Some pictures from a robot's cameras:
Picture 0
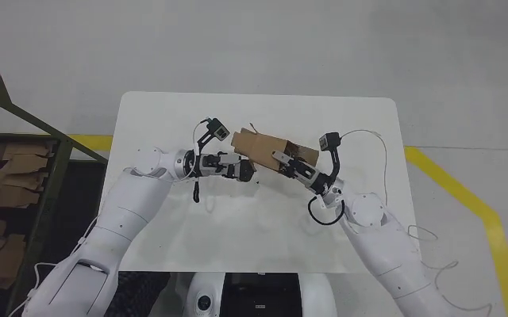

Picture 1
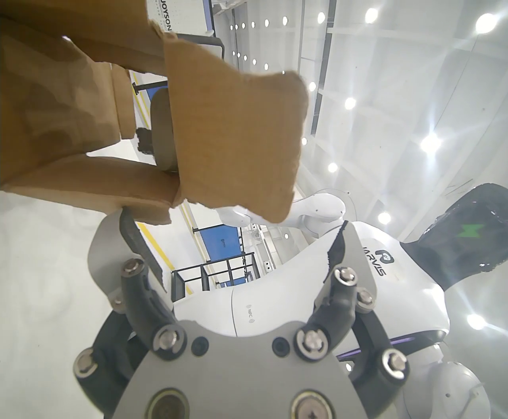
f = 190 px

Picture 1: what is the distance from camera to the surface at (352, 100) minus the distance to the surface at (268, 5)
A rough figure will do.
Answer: about -98 cm
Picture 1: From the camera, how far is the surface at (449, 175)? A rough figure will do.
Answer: about 293 cm
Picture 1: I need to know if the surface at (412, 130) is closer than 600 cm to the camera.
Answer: yes
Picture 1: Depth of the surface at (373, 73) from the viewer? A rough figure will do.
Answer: about 346 cm
